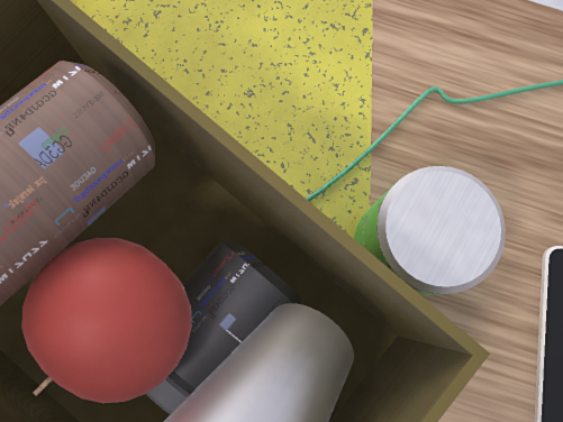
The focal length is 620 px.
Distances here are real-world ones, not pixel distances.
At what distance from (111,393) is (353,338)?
0.202 m

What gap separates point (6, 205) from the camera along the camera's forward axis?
0.268 metres

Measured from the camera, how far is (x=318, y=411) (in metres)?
0.296

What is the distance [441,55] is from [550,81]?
0.087 meters

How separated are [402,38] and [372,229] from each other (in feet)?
0.620

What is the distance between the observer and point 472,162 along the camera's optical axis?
47.1 centimetres

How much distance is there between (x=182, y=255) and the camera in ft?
1.487

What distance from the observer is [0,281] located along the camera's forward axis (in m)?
0.275

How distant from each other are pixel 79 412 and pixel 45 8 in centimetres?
26.8

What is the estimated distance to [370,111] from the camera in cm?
47.5

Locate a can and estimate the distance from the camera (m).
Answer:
(435, 230), 0.351 m

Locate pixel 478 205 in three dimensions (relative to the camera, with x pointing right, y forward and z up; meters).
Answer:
(0.112, 0.354, 0.003)

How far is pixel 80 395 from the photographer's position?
0.297 metres

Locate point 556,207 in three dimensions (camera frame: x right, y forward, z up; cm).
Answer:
(20.8, 46.8, 0.3)

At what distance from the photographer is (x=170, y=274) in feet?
1.023
